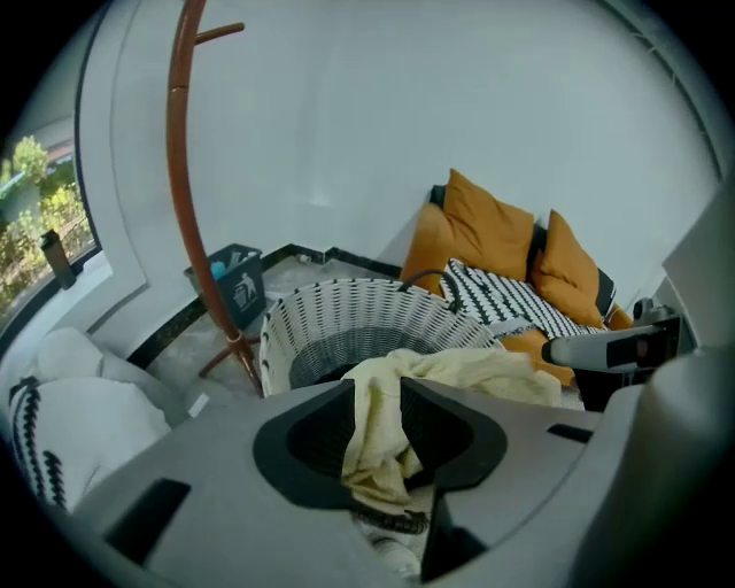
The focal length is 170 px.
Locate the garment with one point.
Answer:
(459, 373)

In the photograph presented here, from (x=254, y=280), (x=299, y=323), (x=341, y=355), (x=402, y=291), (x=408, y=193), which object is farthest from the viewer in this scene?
(x=408, y=193)

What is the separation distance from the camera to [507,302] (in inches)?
18.33

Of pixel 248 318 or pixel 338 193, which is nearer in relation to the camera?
pixel 248 318

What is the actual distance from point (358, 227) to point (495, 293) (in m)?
0.81

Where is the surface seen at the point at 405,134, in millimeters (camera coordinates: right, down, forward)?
(164, -790, 683)

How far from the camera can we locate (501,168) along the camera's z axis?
25.66 inches

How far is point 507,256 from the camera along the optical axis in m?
0.61

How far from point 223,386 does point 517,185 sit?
1557 millimetres

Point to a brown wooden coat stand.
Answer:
(185, 172)

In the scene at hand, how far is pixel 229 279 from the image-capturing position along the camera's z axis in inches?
18.68

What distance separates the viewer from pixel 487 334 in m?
0.31

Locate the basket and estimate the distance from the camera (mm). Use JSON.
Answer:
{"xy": [343, 317], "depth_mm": 382}

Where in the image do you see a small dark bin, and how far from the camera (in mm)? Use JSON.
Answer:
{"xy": [236, 287], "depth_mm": 518}

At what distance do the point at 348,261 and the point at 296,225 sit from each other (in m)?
0.42

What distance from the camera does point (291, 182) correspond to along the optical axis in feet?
2.82

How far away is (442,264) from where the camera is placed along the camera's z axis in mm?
375

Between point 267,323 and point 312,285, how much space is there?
0.369 ft

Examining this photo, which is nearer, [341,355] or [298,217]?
[341,355]

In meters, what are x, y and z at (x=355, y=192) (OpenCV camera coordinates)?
(-0.099, -0.571, 0.901)

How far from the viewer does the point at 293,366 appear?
0.32 meters
